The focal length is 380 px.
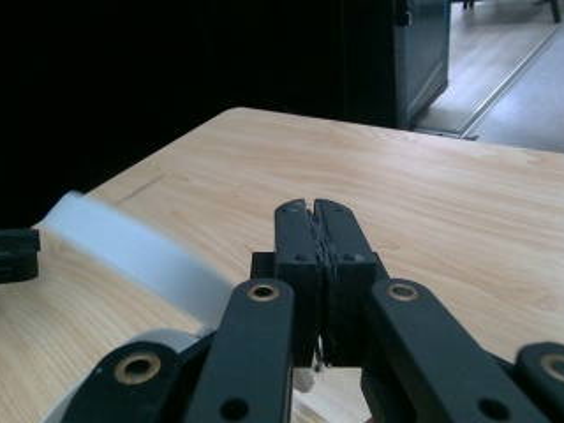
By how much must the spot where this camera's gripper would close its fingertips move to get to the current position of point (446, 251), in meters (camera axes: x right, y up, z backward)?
(0.120, -0.024, -0.186)

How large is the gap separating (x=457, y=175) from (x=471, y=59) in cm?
218.9

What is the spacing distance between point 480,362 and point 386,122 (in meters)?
1.516

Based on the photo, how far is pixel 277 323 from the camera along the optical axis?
6.3cm

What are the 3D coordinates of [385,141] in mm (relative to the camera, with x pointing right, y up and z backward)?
(121, 82, -451)

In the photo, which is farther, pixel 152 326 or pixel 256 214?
pixel 256 214

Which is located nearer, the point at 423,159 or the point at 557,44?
the point at 423,159

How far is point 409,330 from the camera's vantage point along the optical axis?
0.061 metres

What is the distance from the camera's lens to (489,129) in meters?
1.552

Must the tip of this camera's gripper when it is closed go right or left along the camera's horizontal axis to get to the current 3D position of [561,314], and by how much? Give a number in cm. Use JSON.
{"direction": "right", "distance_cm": 16.6}

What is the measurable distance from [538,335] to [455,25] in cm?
306.1

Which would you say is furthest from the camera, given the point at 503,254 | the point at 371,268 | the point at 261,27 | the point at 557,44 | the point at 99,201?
the point at 557,44

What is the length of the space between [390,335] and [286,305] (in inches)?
0.71

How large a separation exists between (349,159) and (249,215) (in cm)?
13.5

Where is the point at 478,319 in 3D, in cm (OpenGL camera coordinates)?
(12.7, -7.0, -24.7)

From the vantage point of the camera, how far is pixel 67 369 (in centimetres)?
28.6

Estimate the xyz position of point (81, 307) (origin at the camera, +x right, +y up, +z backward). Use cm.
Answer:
(-17.7, -8.5, -33.6)

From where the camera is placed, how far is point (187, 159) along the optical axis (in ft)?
1.729

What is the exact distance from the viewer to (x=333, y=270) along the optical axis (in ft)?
0.261

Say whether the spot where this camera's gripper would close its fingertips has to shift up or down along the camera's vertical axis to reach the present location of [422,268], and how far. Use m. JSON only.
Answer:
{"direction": "down", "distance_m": 0.037}

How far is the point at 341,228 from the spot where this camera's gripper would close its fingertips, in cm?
2.0

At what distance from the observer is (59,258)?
1.325ft

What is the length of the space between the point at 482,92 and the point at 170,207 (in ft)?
6.023

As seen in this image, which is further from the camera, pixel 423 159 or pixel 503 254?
pixel 423 159

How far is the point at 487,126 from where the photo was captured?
1572 millimetres

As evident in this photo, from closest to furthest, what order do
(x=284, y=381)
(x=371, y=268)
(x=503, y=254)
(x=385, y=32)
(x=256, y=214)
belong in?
(x=284, y=381)
(x=371, y=268)
(x=503, y=254)
(x=256, y=214)
(x=385, y=32)

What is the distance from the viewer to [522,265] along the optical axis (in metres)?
0.274
